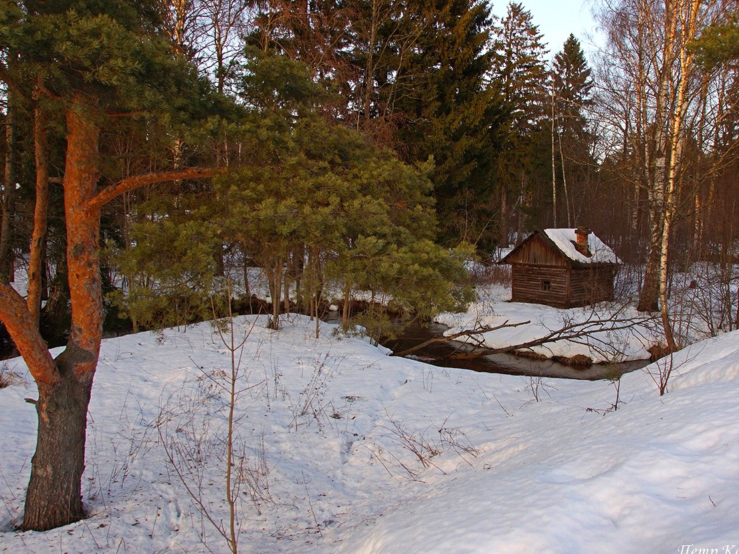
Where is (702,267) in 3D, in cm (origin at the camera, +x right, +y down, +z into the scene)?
(1140, -32, 1700)

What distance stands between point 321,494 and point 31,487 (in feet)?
9.02

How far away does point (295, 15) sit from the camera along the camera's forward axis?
15298 mm

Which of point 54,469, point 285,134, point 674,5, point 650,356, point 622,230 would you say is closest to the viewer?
point 54,469

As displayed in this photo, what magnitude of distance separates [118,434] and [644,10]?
13.7m

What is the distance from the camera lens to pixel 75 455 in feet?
14.1

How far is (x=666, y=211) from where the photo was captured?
11.8 m

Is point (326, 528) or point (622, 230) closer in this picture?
point (326, 528)

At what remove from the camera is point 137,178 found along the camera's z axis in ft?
14.9

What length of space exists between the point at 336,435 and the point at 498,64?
87.3 ft

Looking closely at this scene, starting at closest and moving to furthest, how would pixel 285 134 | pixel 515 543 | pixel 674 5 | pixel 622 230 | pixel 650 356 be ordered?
pixel 515 543, pixel 285 134, pixel 674 5, pixel 650 356, pixel 622 230

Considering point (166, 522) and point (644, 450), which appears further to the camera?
point (166, 522)

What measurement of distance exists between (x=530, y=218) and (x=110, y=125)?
29188mm

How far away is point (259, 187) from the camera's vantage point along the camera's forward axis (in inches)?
261

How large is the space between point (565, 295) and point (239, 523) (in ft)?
54.7

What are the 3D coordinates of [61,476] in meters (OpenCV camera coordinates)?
(-2.79, 1.81, 4.20)

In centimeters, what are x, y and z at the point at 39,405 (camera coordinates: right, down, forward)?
(-303, 119, 425)

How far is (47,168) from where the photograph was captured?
242 inches

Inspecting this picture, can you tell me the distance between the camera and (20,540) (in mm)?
3846

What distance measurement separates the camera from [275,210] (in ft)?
21.6

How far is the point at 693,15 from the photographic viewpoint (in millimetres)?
9210

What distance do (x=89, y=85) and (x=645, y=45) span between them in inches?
514

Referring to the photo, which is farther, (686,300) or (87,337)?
(686,300)
